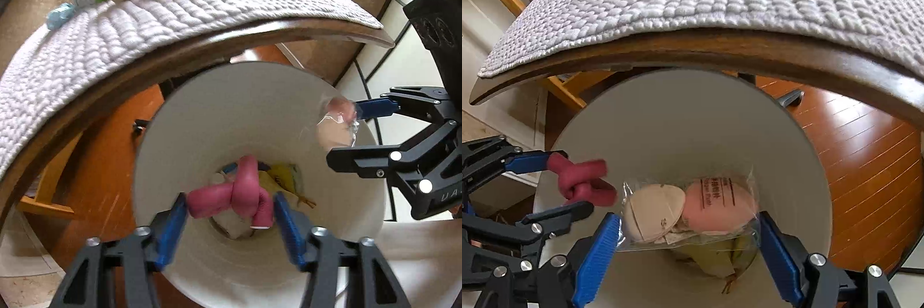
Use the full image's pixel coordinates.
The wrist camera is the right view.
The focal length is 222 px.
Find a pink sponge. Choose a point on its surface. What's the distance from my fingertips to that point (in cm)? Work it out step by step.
Where the fingertips would meet: at (690, 223), depth ≈ 12.9 cm
Pink sponge: at (688, 211), depth ≈ 10.6 cm
Ahead = object depth − fingertip depth = 10.6 − 12.9 = -2.3 cm
Right of the fingertips ≈ -0.1 cm
Down from the fingertips ≈ -1.3 cm
Straight-line distance = √(ahead² + right² + down²) = √((-2.3)² + (-0.1)² + (-1.3)²) = 2.6 cm
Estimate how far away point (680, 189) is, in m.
0.11
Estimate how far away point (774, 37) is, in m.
0.08
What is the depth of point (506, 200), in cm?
113.3
